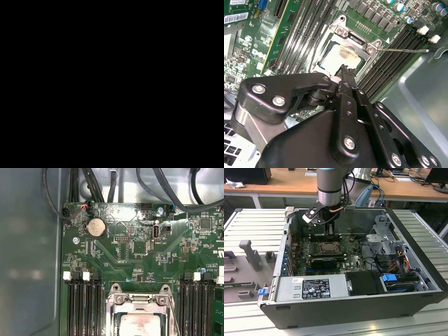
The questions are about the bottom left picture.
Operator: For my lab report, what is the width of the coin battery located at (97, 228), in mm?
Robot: 21
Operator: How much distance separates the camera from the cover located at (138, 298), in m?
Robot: 0.200
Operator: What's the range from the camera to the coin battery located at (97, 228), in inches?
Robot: 8.0
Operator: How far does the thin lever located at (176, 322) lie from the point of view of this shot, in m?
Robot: 0.203
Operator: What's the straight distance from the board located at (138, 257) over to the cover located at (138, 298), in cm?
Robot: 4.5
